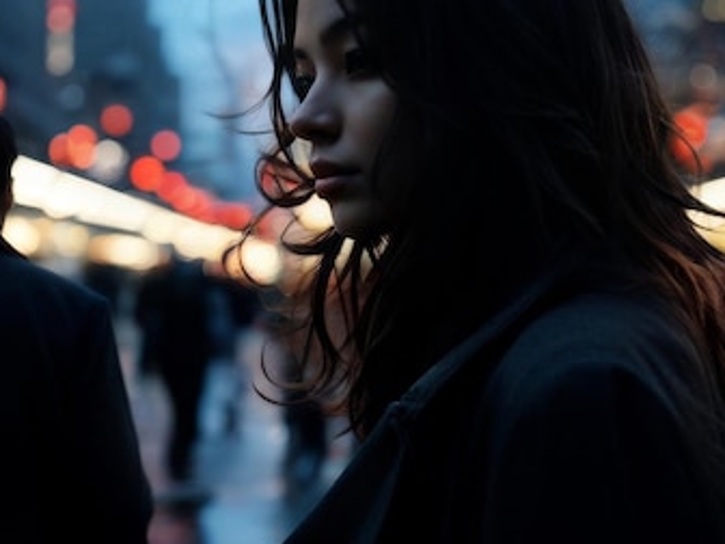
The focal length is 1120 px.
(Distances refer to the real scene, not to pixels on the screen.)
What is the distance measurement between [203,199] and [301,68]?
262 ft

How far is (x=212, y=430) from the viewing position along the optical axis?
563 inches

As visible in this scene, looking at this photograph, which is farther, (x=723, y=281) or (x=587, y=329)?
(x=723, y=281)

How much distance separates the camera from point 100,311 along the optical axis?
2.65 meters

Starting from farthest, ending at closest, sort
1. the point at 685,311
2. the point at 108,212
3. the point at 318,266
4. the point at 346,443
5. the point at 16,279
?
the point at 108,212 > the point at 346,443 > the point at 16,279 > the point at 318,266 > the point at 685,311

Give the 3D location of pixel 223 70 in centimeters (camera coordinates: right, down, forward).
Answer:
(-27, -39, 216)

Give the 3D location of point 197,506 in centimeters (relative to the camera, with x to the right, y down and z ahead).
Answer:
(-129, 184, 892)

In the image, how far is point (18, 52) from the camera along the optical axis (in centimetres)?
5452

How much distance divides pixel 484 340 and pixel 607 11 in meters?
0.44

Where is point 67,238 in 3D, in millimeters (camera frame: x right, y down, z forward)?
(-5867, -669, 22726)

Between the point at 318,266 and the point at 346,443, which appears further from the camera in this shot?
the point at 346,443

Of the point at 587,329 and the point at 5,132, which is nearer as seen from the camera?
the point at 587,329

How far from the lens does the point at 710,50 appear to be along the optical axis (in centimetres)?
5467

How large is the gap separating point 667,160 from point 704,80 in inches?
2293

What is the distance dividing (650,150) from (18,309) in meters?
1.66

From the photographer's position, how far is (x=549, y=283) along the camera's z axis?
1.08 m

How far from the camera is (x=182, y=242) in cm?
3898

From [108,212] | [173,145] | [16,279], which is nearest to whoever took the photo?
[16,279]

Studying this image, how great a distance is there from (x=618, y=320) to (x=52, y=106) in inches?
2489

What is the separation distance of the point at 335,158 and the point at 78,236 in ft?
77.6

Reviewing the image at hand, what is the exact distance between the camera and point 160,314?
11534 millimetres

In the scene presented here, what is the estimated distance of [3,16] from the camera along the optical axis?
5118 cm

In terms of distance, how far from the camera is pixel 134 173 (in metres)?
58.0
